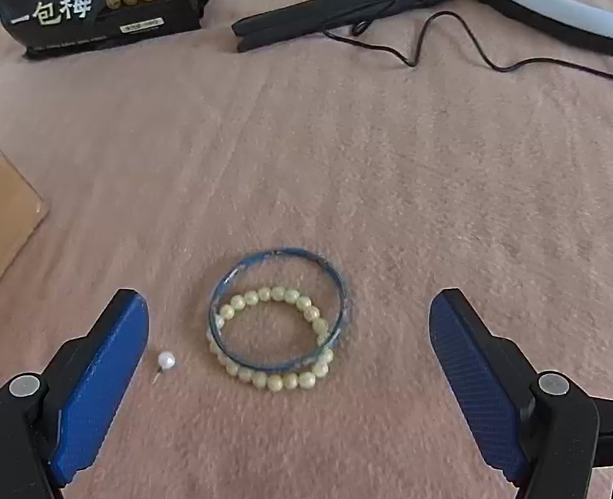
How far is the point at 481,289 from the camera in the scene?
0.212m

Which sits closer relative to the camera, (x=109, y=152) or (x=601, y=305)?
(x=601, y=305)

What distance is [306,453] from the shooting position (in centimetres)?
18.6

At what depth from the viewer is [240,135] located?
0.292m

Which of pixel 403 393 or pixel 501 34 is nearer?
pixel 403 393

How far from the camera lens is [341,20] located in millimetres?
334

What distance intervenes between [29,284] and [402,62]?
0.309 m

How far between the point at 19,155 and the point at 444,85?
13.87 inches

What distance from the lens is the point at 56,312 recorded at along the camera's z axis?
0.240 meters

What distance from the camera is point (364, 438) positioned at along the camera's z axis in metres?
0.186

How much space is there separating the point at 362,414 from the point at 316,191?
129mm

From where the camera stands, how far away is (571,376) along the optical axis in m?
0.180

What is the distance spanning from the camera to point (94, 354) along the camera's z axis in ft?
0.280

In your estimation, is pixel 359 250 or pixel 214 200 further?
pixel 214 200

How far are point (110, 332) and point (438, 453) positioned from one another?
0.151 m

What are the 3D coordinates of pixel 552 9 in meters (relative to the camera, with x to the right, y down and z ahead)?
(0.205, -0.185, 0.281)

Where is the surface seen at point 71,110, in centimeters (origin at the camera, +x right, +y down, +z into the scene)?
(-21.0, -11.7, 34.2)
